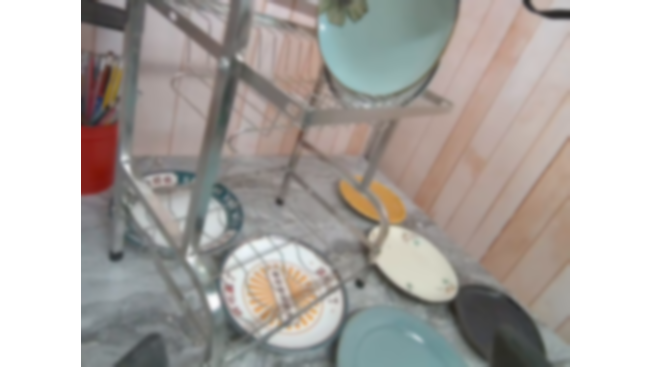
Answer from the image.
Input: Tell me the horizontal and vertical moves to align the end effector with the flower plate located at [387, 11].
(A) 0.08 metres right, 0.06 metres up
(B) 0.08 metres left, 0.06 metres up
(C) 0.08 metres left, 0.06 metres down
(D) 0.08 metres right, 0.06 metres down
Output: (A)
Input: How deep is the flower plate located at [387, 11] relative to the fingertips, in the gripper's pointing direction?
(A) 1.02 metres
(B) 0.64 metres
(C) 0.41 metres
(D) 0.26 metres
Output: (C)
